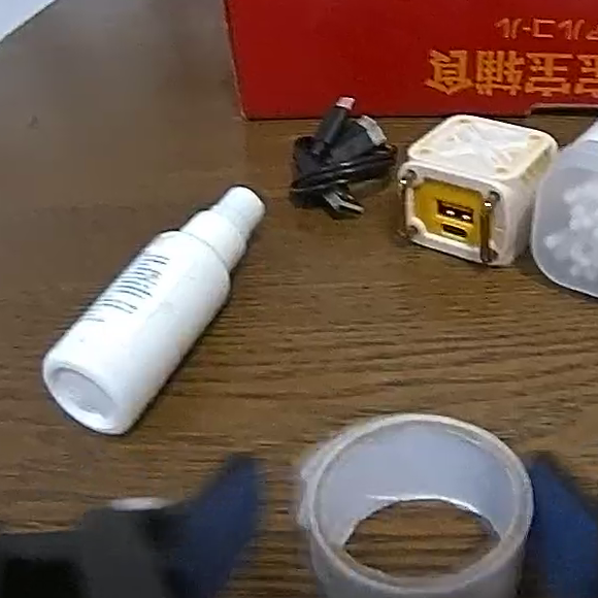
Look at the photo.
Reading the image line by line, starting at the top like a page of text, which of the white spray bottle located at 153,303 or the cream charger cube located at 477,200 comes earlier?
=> The cream charger cube.
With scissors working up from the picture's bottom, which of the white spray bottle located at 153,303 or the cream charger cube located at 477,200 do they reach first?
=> The white spray bottle.
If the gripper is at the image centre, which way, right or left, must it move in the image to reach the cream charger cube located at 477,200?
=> Right.
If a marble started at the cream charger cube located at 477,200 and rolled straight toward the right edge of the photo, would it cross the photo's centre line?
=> No.
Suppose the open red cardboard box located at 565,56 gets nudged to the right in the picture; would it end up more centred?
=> No.
